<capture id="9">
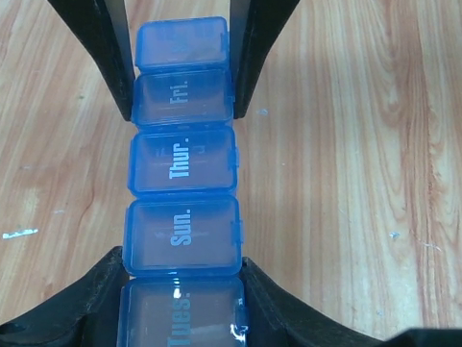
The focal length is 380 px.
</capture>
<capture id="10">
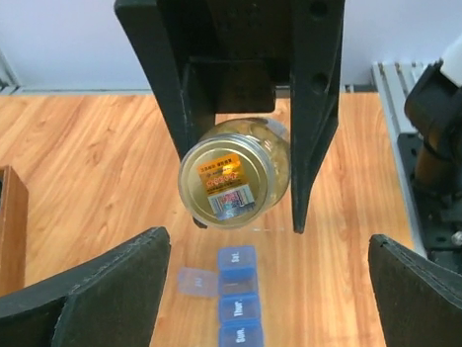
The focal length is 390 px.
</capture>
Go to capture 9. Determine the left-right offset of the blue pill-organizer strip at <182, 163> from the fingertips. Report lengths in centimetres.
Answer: left: 0.3
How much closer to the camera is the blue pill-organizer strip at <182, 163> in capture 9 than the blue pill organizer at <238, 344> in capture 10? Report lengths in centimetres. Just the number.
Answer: 20.2
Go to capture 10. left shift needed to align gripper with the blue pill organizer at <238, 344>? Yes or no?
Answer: Yes.
